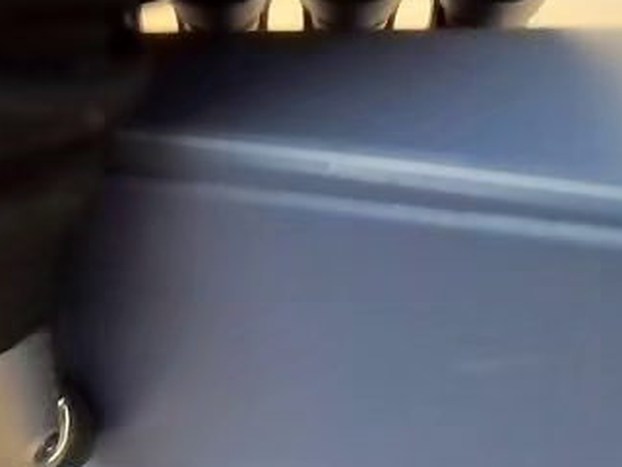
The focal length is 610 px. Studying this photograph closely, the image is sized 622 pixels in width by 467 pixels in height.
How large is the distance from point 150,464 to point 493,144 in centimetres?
7.4

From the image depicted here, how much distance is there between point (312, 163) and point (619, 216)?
31mm

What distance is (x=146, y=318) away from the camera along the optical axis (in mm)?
88

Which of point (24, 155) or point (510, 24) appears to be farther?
point (510, 24)

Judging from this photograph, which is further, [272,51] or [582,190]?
[272,51]

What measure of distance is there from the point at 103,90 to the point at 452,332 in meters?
0.05

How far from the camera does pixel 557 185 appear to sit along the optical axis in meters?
0.07

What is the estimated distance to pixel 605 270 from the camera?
72 mm

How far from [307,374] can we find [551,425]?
0.101 ft

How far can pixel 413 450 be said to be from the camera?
0.09 meters

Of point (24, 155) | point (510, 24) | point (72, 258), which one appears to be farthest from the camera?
point (510, 24)

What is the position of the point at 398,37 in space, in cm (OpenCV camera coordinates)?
(1.2, -2.8, 9.5)

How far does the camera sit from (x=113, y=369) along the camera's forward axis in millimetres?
94

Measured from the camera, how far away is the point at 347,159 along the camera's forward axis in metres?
0.07

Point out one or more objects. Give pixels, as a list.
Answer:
- blue folder (442,444)

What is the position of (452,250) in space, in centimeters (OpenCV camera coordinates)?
(1.6, 0.2, 7.4)

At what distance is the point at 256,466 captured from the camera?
0.310 ft

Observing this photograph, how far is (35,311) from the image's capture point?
0.250ft
